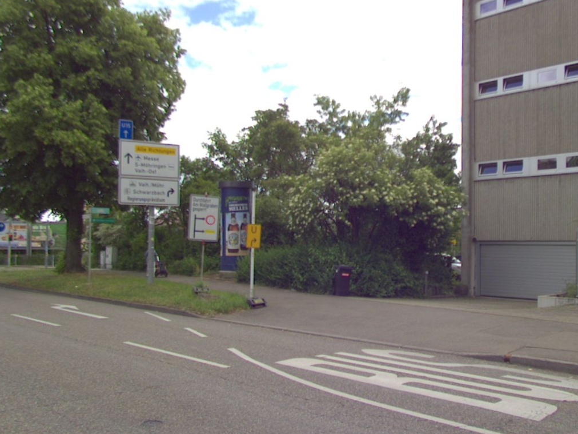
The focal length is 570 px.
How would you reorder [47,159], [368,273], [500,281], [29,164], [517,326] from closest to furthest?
[517,326], [368,273], [500,281], [29,164], [47,159]

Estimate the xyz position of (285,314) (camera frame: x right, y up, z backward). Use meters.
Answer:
(-0.05, -2.34, -14.14)

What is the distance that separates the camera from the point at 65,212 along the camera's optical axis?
92.8 feet

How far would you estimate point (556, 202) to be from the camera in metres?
20.1

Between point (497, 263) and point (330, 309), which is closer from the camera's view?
point (330, 309)

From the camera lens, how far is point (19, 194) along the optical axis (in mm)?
29743

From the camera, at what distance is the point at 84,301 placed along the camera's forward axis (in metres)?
19.6

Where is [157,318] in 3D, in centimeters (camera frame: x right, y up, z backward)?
(-325, -247, -1454)

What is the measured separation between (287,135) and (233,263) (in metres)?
6.97

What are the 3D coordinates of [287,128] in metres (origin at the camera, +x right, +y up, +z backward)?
(-0.02, 3.09, -20.66)

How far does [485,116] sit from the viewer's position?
73.4ft

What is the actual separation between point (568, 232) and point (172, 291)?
45.7 ft

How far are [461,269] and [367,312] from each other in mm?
14361

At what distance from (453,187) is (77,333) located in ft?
53.4

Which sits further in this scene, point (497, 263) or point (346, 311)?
point (497, 263)

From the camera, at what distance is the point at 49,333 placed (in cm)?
1138

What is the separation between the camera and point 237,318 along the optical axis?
13945 millimetres

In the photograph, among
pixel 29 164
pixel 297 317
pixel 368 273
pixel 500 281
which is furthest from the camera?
pixel 29 164

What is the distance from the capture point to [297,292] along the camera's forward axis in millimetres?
18765

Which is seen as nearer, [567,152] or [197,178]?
[567,152]

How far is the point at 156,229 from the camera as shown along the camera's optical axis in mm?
38315

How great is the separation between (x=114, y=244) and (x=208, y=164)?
1037 centimetres

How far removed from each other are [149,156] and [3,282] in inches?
491
